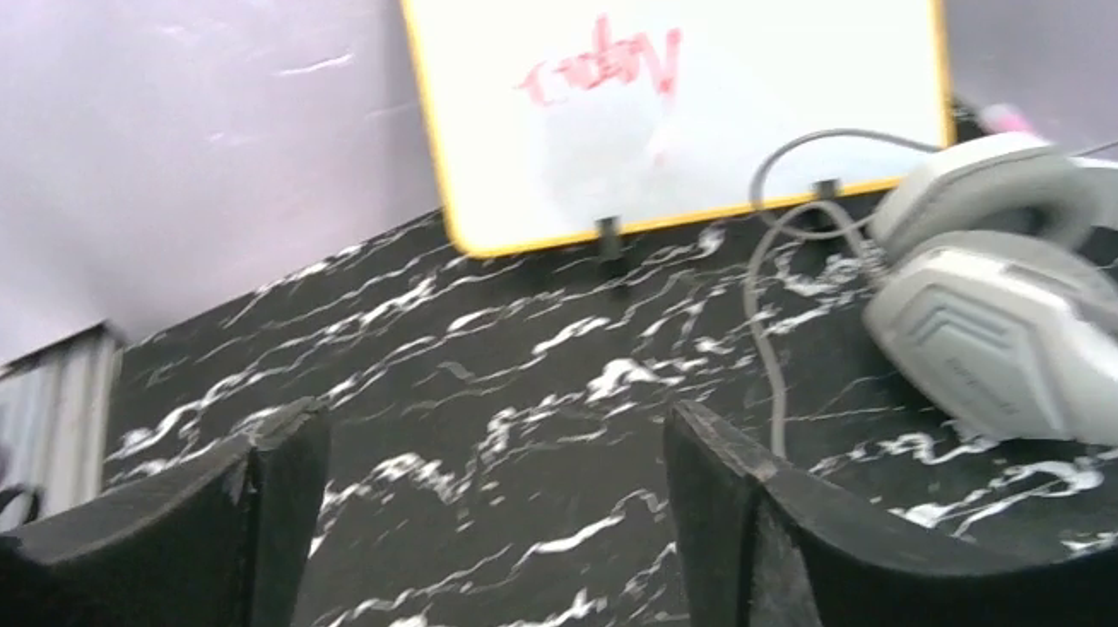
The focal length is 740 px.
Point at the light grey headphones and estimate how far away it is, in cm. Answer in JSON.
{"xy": [1000, 320], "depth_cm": 33.5}
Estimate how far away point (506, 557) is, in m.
0.407
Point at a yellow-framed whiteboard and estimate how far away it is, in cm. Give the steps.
Position in the image: (643, 41)
Edges: (420, 85), (942, 35)
Span in pixels = sqrt((942 - 420)**2 + (85 - 35)**2) = 524 px
Actual span ~ 35.3 cm
Depth = focal length * actual span / span in pixels = 740 * 35.3 / 524 = 49.9 cm
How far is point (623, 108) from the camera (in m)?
0.518
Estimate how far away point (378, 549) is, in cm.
43.2
